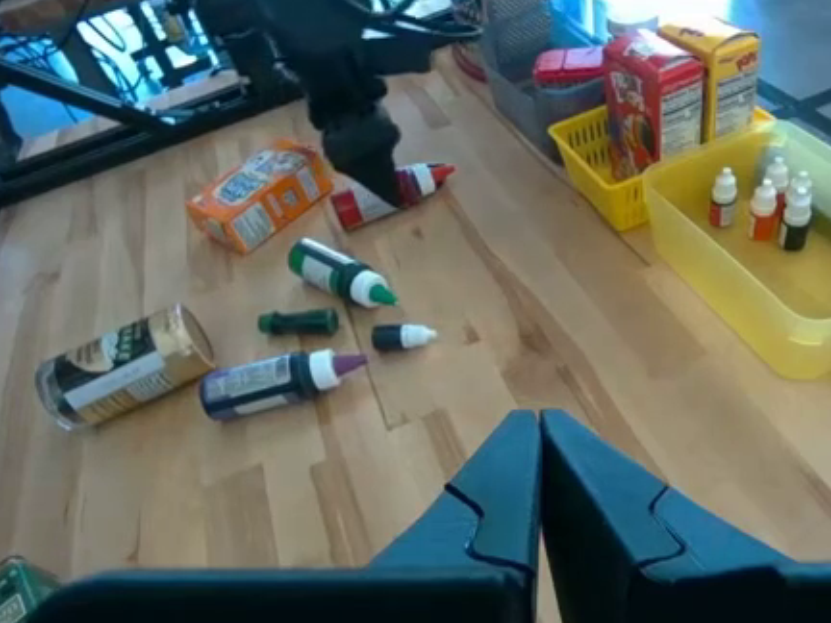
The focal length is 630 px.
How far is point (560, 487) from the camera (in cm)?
8.7
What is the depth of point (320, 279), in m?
0.52
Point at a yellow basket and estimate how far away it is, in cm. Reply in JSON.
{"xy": [579, 135], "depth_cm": 54.3}
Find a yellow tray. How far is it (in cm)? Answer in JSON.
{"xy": [789, 275], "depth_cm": 45.1}
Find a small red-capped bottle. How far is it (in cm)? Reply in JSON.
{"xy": [358, 204], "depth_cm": 57.1}
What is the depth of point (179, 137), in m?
0.79
